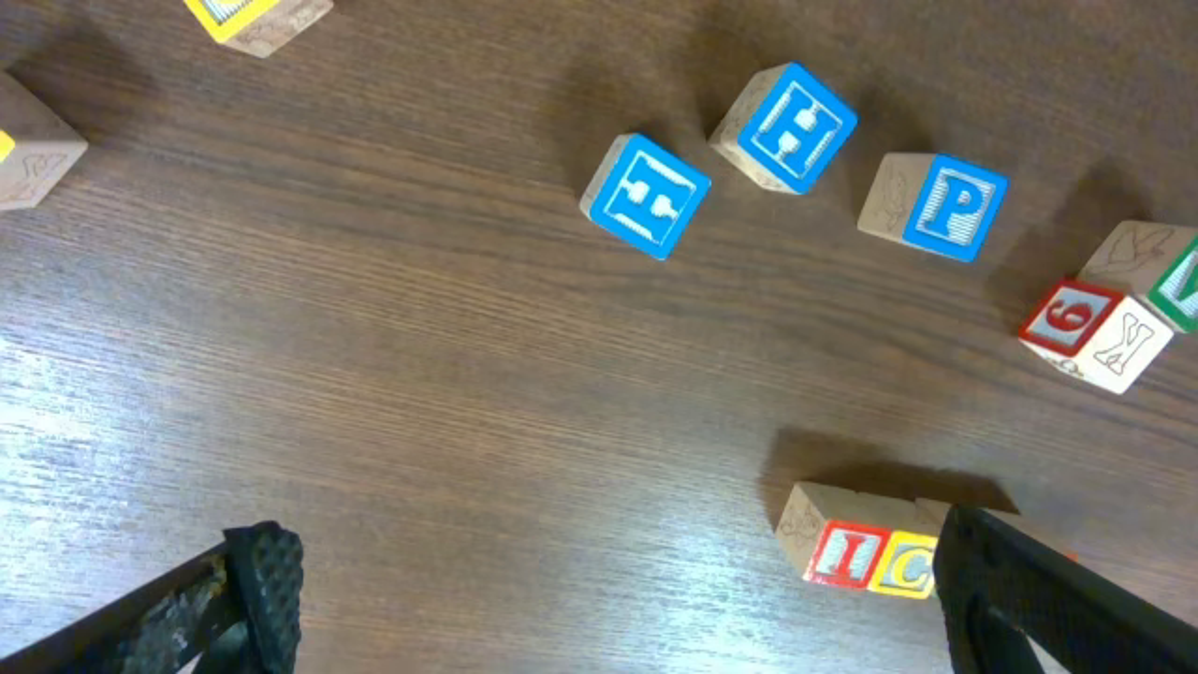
Query: Width across the block at pixel 646,190, please. (in inches) Answer in JSON.
Result: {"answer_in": 1.3}
Query: distance from camera to the block at pixel 646,190, in inches? Answer in JSON.
Result: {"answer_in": 7.6}
